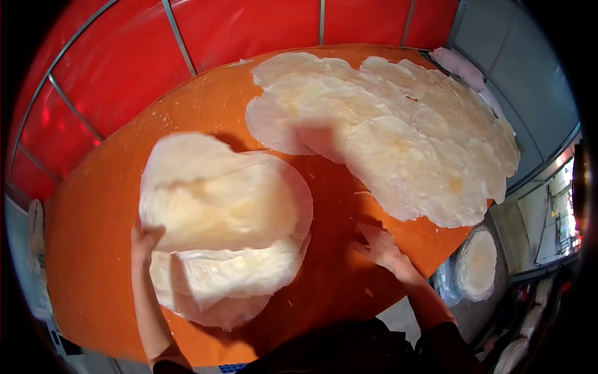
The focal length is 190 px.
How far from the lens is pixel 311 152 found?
0.588m

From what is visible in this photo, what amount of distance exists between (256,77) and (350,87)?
41.7cm

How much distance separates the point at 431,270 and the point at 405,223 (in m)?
0.178

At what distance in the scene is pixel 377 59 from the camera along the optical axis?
2.898 feet

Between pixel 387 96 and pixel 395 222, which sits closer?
pixel 395 222

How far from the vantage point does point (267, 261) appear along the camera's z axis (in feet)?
1.422

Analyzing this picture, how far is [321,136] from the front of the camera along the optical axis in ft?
2.005

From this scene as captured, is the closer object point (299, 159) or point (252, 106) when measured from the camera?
point (299, 159)

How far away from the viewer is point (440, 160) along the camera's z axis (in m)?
0.586

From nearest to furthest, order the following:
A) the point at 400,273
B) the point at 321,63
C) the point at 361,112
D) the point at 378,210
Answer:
the point at 400,273 < the point at 378,210 < the point at 361,112 < the point at 321,63

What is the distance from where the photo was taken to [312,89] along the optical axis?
68.9 centimetres

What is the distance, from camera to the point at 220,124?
63.7cm

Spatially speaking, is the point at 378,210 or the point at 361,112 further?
the point at 361,112

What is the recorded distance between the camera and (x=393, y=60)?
3.094 feet

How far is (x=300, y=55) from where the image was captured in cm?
83.2

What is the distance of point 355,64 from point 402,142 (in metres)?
0.588

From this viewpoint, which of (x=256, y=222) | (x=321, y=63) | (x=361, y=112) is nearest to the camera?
(x=256, y=222)

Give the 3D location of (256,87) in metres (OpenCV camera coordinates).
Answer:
(-0.168, -0.424, 0.716)

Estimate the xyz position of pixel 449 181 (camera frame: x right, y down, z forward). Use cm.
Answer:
(57.3, -2.7, 54.8)

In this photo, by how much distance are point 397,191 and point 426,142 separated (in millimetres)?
290

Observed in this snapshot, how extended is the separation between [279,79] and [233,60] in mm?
408

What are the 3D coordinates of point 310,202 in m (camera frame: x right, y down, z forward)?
(0.037, 0.036, 0.498)

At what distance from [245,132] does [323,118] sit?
0.900ft
